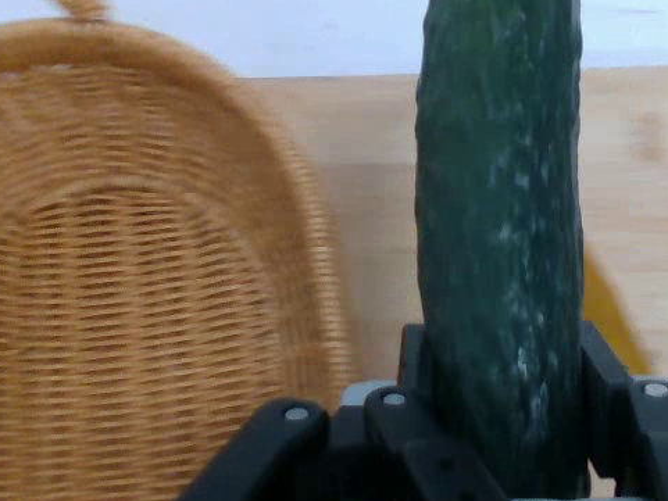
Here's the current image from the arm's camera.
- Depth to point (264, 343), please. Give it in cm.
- 35.9 centimeters.
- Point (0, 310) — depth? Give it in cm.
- 39.3 centimeters.
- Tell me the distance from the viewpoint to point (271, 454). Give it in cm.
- 13.1 centimeters.
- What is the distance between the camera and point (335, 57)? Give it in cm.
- 40.2 centimeters.
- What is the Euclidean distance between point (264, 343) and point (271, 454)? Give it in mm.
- 230 millimeters.
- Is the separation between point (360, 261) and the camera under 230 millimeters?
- Nope.
